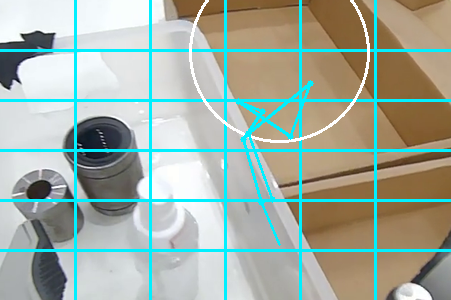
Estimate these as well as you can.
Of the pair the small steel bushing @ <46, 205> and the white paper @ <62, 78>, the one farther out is the white paper.
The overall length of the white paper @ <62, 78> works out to 0.071 m.
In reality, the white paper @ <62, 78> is 0.046 m wide.
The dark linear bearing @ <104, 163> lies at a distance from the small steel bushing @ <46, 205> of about 0.051 m.
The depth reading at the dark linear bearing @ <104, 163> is 0.243 m.
